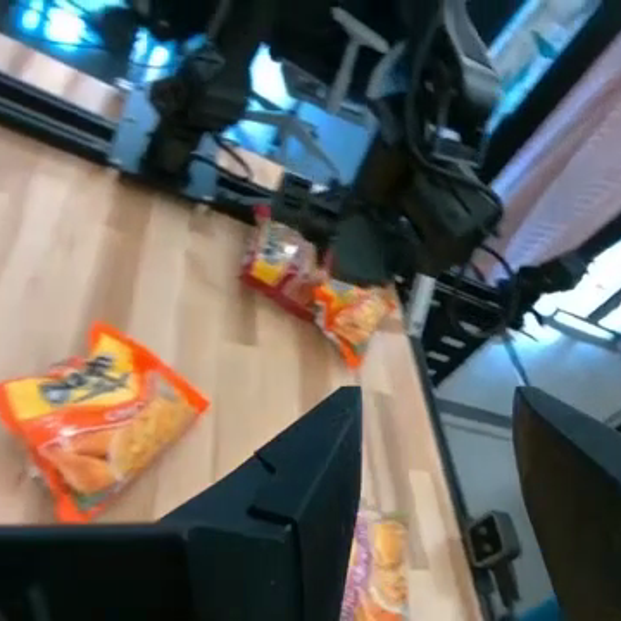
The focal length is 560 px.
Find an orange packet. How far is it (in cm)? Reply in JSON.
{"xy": [95, 414], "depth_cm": 40.6}
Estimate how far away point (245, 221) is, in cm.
76.5
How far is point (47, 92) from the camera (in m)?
0.662
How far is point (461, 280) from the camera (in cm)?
100.9
